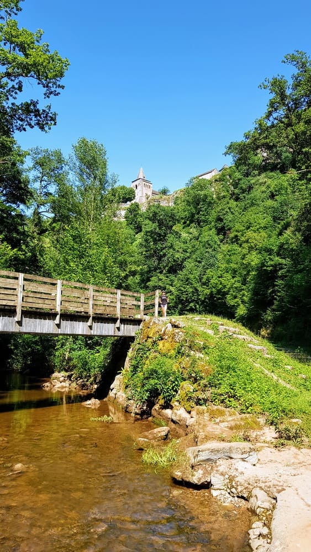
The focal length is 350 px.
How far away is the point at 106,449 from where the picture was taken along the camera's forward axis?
982 cm

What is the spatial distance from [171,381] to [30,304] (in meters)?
5.85

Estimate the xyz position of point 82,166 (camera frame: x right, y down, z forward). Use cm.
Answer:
(-743, -1117, 3528)

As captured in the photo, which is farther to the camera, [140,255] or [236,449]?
[140,255]

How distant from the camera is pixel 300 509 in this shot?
523cm

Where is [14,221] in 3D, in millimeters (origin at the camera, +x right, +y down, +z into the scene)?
(-9586, -3688, 23469)

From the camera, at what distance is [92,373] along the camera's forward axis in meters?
19.9

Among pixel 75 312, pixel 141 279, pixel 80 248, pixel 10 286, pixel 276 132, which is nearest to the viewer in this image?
pixel 10 286

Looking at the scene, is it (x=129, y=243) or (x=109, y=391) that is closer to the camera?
(x=109, y=391)

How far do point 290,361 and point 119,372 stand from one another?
26.3 ft

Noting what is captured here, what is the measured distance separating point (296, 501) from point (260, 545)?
2.96 ft

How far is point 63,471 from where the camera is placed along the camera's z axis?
27.2 ft

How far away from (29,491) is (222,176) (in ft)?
240

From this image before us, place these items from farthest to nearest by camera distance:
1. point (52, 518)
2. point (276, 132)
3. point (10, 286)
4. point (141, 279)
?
1. point (141, 279)
2. point (276, 132)
3. point (10, 286)
4. point (52, 518)

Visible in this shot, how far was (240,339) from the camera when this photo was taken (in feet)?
50.5

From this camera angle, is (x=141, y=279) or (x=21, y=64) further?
(x=141, y=279)

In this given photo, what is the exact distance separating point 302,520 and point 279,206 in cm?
4349

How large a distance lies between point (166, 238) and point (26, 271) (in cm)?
1968

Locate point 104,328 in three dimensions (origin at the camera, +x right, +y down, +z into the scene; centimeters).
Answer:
(-231, 239, 1570)

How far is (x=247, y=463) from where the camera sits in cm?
707

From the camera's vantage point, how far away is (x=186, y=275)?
38719 mm

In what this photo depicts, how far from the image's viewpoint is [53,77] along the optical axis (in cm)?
1958

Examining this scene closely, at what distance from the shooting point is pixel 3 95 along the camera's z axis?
19.6 metres
